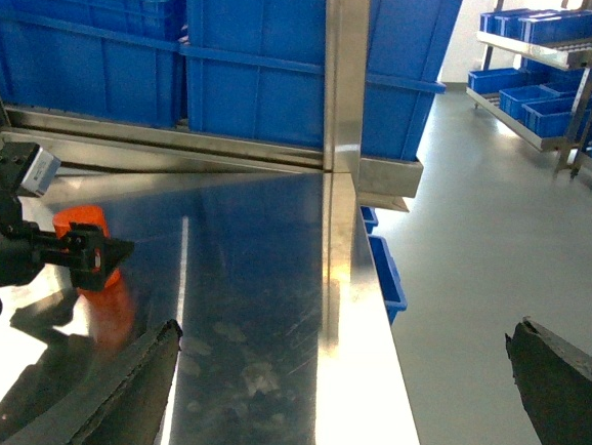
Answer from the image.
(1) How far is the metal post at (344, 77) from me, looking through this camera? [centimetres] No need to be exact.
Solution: Around 66 centimetres.
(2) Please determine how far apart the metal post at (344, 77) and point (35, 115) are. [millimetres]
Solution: Approximately 561 millimetres.
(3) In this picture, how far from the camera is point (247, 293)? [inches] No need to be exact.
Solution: Its depth is about 18 inches.
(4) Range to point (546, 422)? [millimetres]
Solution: Roughly 83 millimetres from the viewpoint.
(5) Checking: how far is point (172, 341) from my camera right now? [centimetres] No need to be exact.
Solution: Its depth is about 10 centimetres.
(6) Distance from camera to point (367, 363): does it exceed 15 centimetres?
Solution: yes
